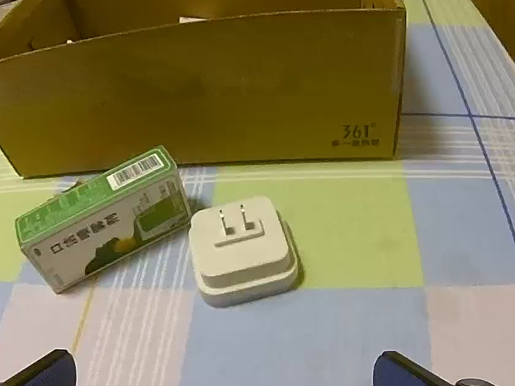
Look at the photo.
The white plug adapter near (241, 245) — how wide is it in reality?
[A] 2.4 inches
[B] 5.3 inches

A

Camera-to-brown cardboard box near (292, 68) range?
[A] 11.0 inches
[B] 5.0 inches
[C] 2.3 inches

A

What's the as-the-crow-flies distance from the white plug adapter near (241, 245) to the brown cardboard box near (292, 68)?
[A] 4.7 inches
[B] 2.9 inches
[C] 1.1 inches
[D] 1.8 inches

A

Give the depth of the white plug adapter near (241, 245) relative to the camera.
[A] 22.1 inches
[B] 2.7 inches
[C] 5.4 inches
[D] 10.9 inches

D

